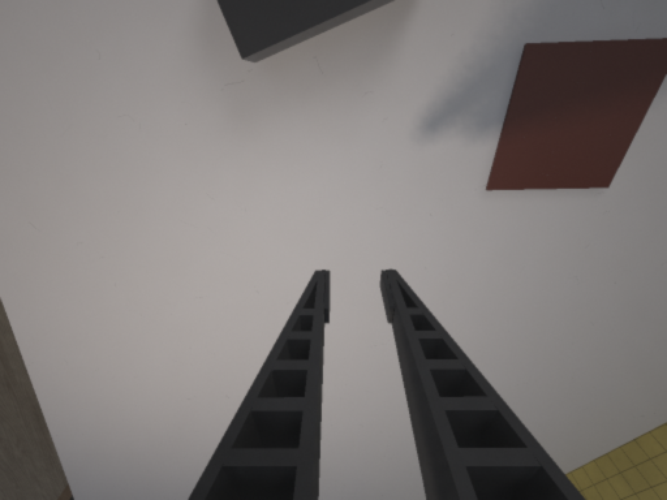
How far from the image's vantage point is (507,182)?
206 millimetres

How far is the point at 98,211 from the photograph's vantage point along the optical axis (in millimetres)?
228

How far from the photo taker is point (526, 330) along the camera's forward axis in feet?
0.950

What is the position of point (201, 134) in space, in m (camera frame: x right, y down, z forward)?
(-0.095, -0.083, 0.195)

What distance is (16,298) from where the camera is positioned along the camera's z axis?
281 millimetres

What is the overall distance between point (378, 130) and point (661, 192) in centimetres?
22.5

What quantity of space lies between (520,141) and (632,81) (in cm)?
6.7

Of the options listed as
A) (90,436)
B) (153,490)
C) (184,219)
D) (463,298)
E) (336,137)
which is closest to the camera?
(336,137)

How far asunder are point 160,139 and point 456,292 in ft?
0.925

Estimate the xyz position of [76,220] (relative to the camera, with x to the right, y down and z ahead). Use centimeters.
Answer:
(-22.1, -2.5, 23.3)

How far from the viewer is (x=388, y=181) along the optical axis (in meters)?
0.210

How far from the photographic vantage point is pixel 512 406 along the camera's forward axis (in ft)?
1.196

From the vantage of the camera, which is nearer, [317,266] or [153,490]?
[317,266]

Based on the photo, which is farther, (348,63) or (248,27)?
(348,63)

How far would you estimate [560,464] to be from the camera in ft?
1.467

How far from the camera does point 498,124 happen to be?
7.38 inches

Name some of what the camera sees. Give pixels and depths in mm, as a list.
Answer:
- tile (576, 112): 181 mm

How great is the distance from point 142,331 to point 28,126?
8.24 inches
